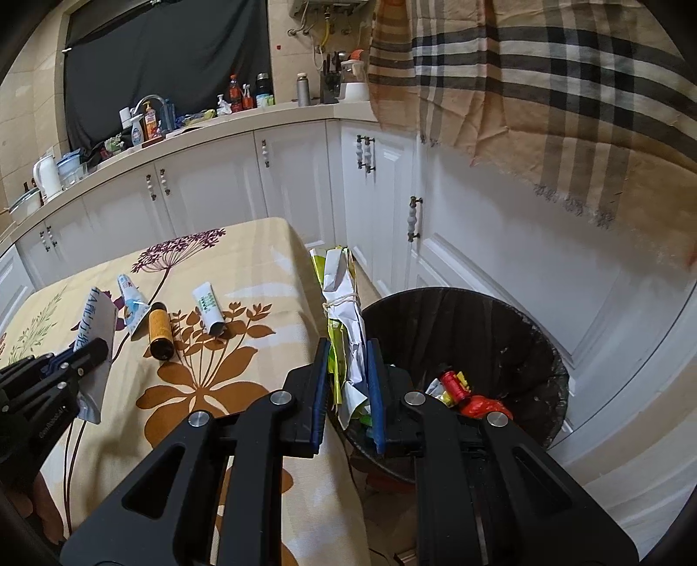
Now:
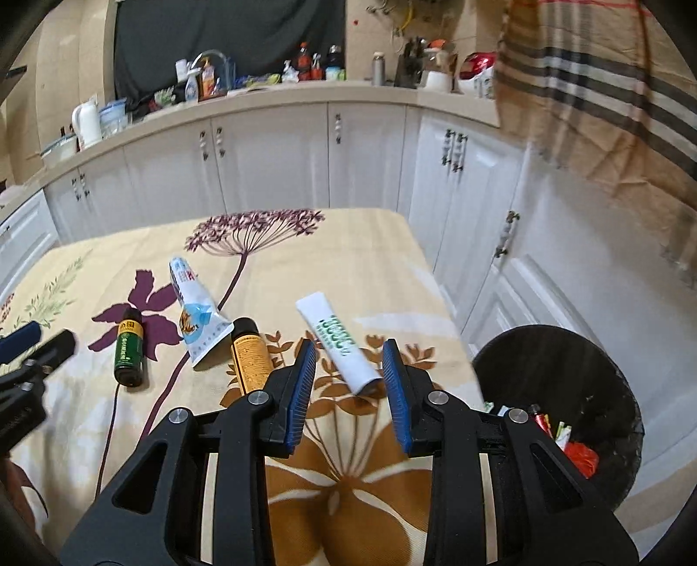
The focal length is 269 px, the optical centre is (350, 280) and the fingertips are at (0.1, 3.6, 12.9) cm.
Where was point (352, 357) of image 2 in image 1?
[210, 313]
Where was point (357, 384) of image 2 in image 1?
[209, 327]
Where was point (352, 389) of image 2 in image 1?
[207, 331]
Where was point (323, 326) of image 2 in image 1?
[201, 300]
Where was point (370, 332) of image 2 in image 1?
[233, 301]
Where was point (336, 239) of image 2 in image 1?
[228, 246]
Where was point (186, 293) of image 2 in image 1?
[126, 294]
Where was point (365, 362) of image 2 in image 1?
[219, 315]
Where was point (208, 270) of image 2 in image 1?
[145, 282]
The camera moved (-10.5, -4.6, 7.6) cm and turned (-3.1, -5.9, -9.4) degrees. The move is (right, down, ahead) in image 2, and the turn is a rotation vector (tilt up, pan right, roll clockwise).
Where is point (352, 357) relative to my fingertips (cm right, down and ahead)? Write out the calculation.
In image 1: (210, 313)
Lens distortion: too large to triangulate
Estimated depth ≈ 15.2 cm
Right of the camera = (x - centre x) · depth / focal length = (352 - 350) · 15.2 / 269 = 0.1 cm
Down from the camera = (y - centre y) · depth / focal length = (357 - 280) · 15.2 / 269 = 4.4 cm
From the fingertips = (right, down, depth) - fingertips = (0.1, 4.4, 15.2) - (0.1, 3.6, 12.9) = (0.0, 0.8, 2.3) cm
Between the fingers? no
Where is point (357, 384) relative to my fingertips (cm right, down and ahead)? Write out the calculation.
In image 1: (209, 327)
Lens distortion: too large to triangulate
Estimated depth ≈ 13.9 cm
Right of the camera ≈ 0.4 cm
Down from the camera ≈ 5.7 cm
From the fingertips = (right, down, depth) - fingertips = (0.4, 5.7, 13.9) - (0.1, 3.6, 12.9) = (0.3, 2.1, 1.0) cm
Between the fingers? no
